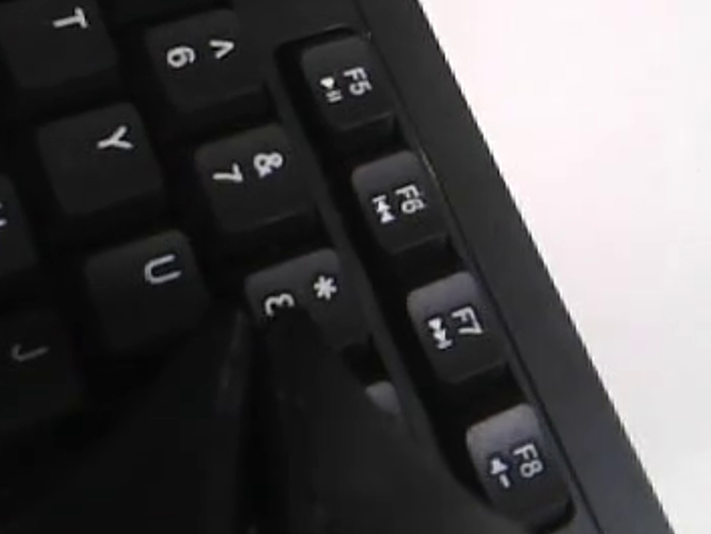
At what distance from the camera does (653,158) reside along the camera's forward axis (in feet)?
0.63

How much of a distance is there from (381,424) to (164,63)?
6.9 centimetres

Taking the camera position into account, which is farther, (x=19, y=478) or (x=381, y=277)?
(x=381, y=277)

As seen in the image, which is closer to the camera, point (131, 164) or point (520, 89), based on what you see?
point (131, 164)

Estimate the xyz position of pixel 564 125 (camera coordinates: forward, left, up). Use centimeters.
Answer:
(18.7, -3.8, 2.6)

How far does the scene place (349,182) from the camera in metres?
0.14

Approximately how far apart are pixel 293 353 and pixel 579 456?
59 millimetres

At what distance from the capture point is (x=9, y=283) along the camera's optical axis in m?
0.12

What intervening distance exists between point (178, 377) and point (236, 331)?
1.3 centimetres

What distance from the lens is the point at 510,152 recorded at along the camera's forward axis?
18.2cm

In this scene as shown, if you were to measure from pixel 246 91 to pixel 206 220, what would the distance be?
0.067 ft

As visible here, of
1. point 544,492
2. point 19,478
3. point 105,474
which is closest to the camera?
point 105,474

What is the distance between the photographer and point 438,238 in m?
0.14

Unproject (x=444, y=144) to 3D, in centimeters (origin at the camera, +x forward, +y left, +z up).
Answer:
(15.1, -1.3, 1.9)

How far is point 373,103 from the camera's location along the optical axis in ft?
0.48

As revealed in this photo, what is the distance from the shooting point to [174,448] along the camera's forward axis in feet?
0.27

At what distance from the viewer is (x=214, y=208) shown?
0.14m

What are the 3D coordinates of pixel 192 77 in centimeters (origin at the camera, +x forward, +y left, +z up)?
(13.8, 2.3, 2.7)

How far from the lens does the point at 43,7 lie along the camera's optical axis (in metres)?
0.13

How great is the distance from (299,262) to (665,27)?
4.12 inches

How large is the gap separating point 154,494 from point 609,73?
0.474ft

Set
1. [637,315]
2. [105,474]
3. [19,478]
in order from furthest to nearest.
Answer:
[637,315] > [19,478] > [105,474]

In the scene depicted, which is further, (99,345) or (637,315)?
(637,315)
